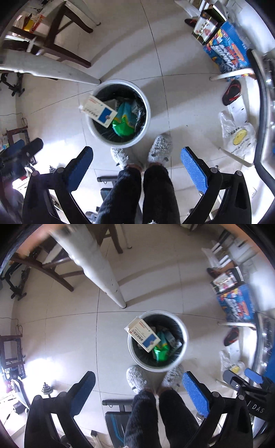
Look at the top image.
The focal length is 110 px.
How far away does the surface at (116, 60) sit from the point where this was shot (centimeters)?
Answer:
60.5 cm
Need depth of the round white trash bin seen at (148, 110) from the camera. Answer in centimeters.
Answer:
34.2 cm
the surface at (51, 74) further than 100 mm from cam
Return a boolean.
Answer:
true
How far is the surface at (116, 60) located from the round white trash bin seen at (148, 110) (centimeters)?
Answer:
46.1 cm
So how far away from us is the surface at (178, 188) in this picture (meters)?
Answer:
0.623 m
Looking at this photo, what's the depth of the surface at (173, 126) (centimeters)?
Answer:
58.7 cm
